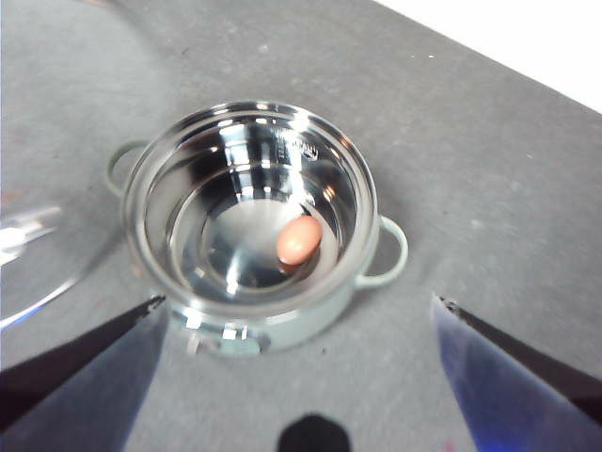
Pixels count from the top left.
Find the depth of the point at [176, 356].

46.1 cm

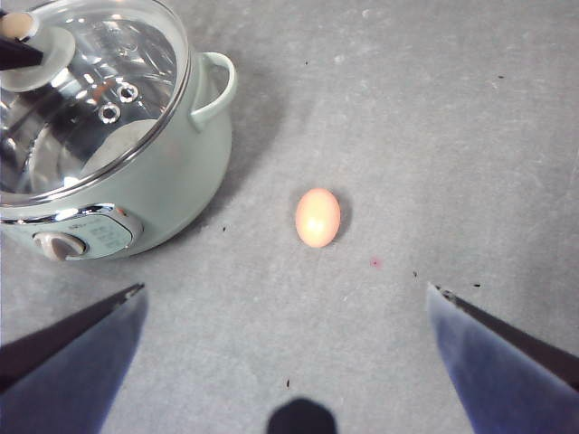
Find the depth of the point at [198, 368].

36.8 cm

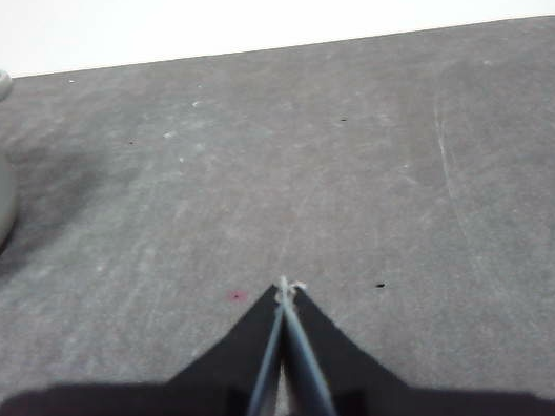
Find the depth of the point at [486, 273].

28.4 cm

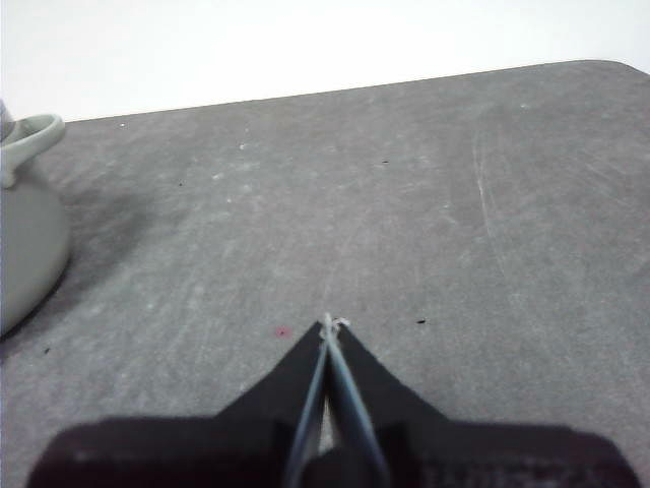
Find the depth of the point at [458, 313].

29.1 cm

